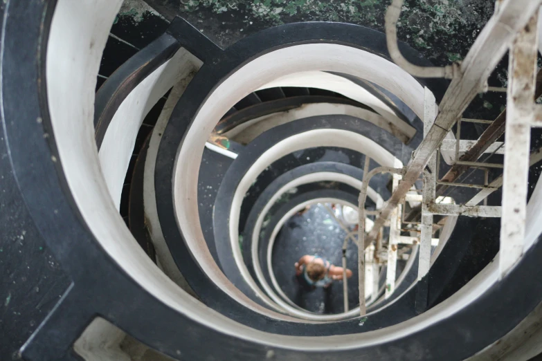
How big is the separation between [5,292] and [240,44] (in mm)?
2226

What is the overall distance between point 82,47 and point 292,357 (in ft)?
5.94

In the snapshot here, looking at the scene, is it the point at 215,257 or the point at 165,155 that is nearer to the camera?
the point at 165,155

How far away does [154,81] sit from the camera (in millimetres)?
3375

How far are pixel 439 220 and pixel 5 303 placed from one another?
3.94 m

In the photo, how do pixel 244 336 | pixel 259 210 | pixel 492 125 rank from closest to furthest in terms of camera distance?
pixel 244 336
pixel 492 125
pixel 259 210

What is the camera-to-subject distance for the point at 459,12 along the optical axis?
311cm

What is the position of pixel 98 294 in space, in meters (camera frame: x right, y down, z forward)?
(-0.73, 0.48, 1.82)

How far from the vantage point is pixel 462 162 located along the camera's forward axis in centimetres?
256

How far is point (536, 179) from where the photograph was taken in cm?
263

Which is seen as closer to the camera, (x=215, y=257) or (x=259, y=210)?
(x=215, y=257)

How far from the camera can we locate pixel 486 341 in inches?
70.2

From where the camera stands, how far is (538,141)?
2.66 meters

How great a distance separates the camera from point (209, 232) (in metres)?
5.27

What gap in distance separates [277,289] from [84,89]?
6.79 meters

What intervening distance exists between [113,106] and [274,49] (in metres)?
1.27

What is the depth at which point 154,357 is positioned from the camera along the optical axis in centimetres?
216

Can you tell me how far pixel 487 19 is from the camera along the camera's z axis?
307cm

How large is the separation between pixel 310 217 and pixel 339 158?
3445mm

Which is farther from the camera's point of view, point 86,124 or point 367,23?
point 367,23

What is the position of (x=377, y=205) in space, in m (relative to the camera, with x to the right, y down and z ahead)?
(1.64, 0.38, 6.60)

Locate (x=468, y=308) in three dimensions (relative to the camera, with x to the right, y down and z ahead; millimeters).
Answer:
(827, 535, 1800)

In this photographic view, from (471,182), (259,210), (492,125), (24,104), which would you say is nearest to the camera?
(24,104)
